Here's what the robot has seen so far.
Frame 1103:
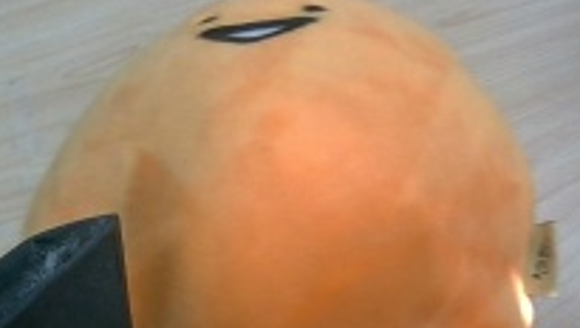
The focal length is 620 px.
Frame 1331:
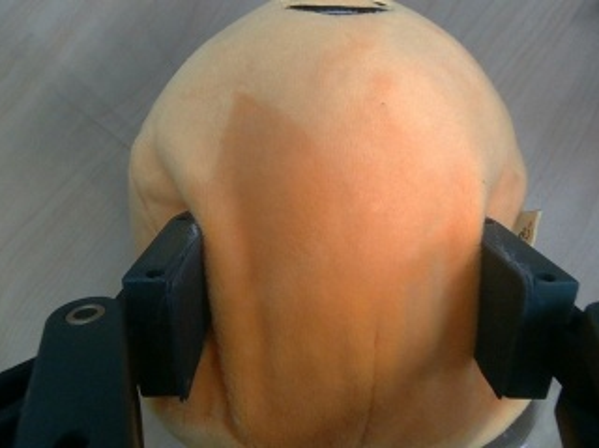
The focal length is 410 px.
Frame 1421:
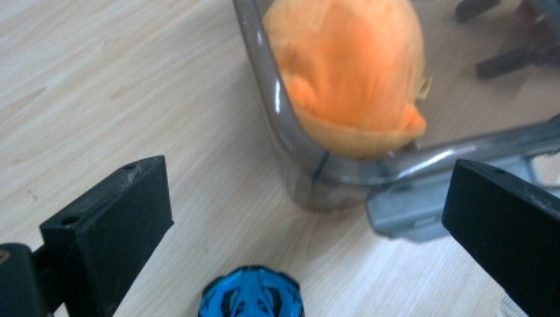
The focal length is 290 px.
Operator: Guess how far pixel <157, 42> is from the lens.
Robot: Pixel <157, 42> sits about 29.4 cm away.
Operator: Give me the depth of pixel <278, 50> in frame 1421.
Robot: 18.0 cm from the camera.
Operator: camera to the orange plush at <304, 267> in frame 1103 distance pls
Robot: About 10.8 cm from the camera.
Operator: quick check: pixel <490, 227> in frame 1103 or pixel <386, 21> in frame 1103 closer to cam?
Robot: Going with pixel <490, 227> in frame 1103.
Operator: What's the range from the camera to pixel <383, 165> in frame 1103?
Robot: It's roughly 11.6 cm from the lens.
